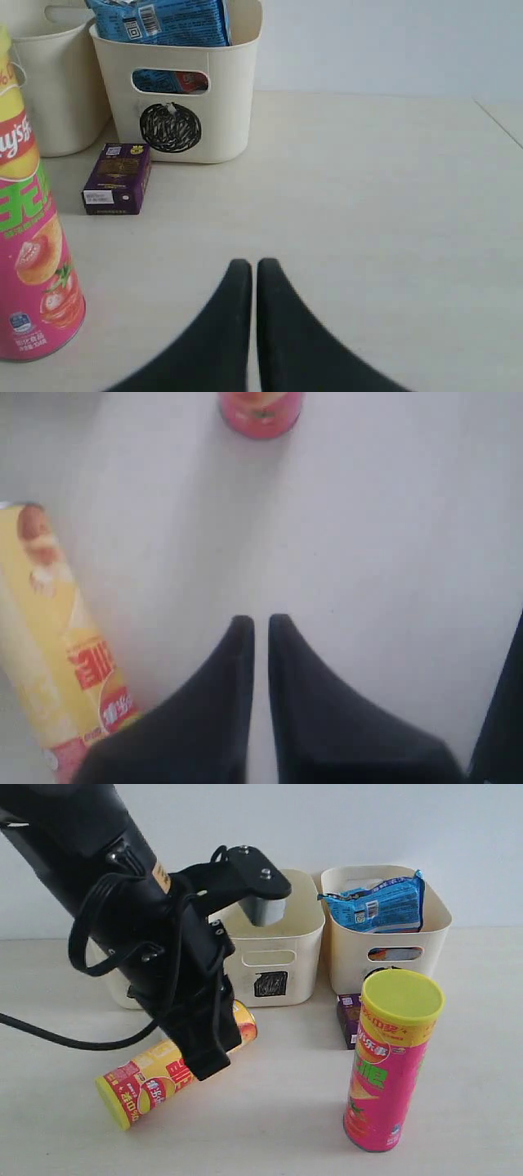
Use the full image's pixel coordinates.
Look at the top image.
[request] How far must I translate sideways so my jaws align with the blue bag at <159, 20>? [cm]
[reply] Probably 9.9 cm to the left.
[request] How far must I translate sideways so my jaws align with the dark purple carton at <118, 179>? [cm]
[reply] Probably 13.5 cm to the left.
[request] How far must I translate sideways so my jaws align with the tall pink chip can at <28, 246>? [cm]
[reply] Probably 12.7 cm to the left.
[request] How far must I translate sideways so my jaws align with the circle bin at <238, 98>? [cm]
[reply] Probably 1.9 cm to the left.
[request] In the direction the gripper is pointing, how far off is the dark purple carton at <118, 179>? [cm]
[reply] The dark purple carton at <118, 179>: 27.2 cm.
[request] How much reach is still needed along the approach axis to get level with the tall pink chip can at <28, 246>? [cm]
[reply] Something like 10.0 cm.
